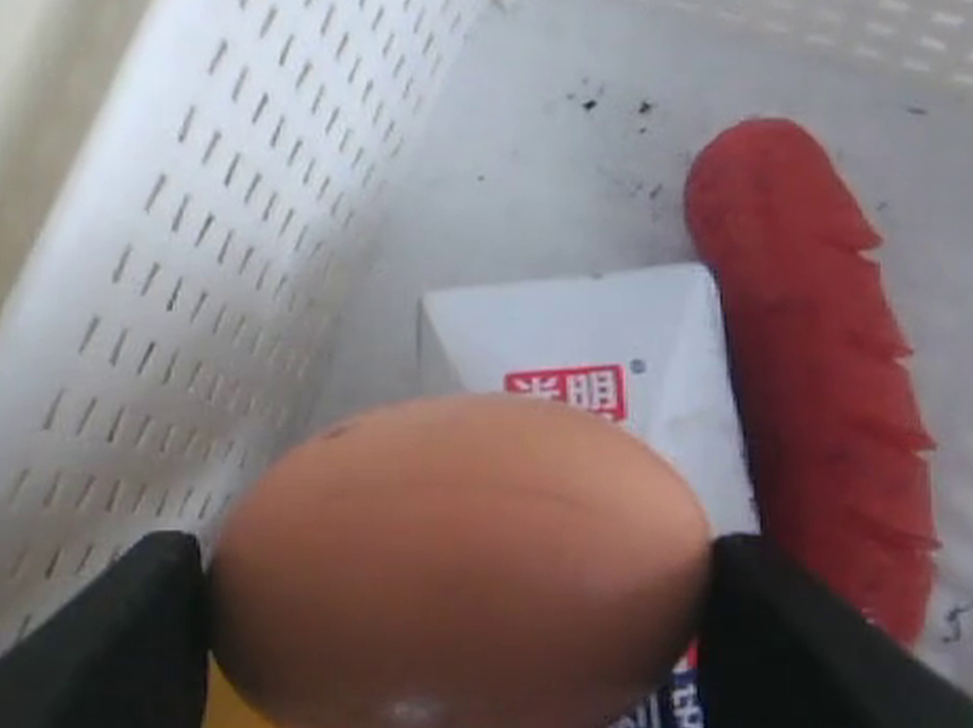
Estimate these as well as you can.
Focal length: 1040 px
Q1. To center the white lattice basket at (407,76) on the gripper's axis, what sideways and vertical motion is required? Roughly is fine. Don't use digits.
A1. One centimetre to the left; five centimetres up.

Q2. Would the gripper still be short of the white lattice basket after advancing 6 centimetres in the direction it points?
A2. Yes.

